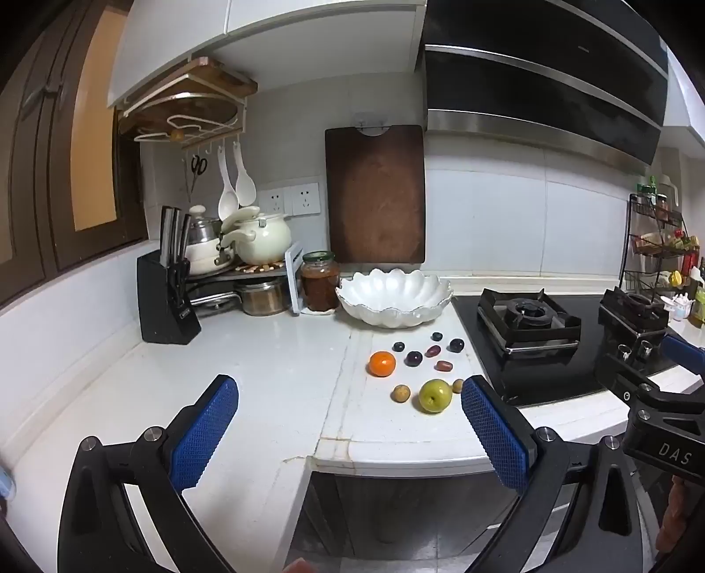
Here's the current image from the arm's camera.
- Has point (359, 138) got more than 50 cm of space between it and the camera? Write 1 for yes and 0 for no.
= 1
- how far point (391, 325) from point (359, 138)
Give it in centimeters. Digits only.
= 49
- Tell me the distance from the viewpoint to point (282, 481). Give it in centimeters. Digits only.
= 26
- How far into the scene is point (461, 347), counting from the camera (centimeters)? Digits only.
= 48
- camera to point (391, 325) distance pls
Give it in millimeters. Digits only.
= 562
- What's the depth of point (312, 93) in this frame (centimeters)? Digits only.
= 61
